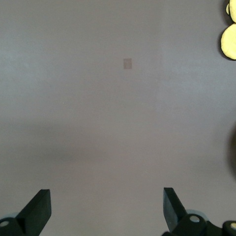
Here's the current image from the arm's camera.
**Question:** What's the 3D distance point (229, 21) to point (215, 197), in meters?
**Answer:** About 0.530 m.

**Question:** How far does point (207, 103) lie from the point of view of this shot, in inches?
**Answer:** About 22.1 in.

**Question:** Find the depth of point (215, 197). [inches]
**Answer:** About 23.3 in.

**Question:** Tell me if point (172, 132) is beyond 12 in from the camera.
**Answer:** Yes.

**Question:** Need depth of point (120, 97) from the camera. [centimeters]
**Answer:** About 56.6 cm.

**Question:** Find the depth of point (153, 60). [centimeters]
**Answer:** About 55.4 cm.

